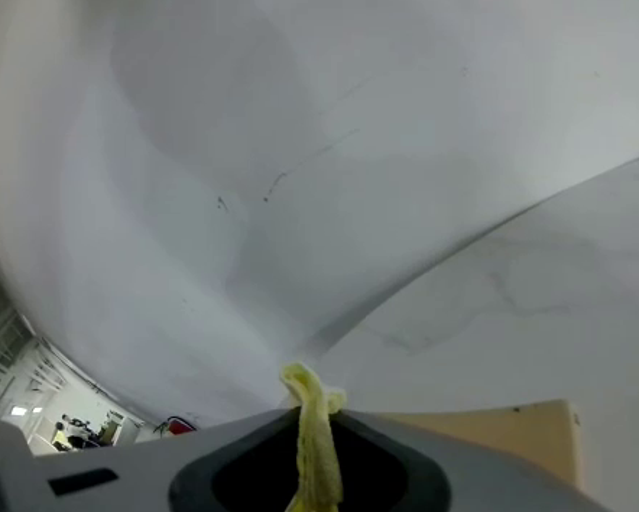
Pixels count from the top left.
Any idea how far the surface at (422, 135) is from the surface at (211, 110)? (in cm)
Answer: roughly 24.1 centimetres
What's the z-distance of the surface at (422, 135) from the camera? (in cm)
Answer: Close to 21.4 centimetres.
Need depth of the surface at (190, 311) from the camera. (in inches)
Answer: Maybe 16.9 inches.
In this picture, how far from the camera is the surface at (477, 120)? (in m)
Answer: It's roughly 0.193 metres from the lens.
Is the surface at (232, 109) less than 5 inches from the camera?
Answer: no
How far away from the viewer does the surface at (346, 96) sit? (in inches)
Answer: Maybe 8.3 inches.
